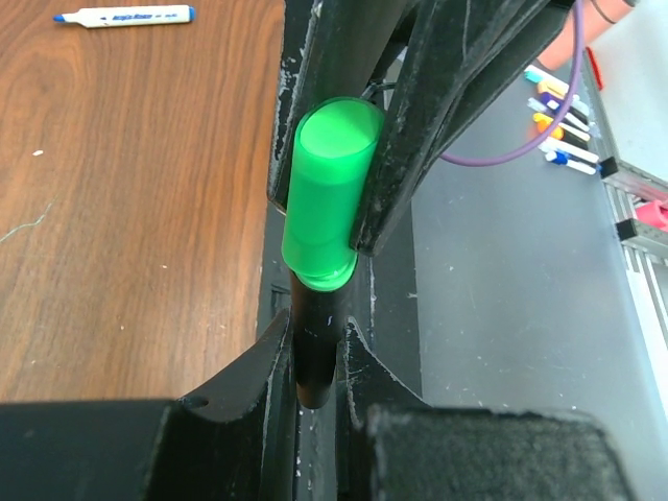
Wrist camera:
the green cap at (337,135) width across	1.3 cm.
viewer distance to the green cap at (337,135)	7.3 cm.
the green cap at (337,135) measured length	4.2 cm.
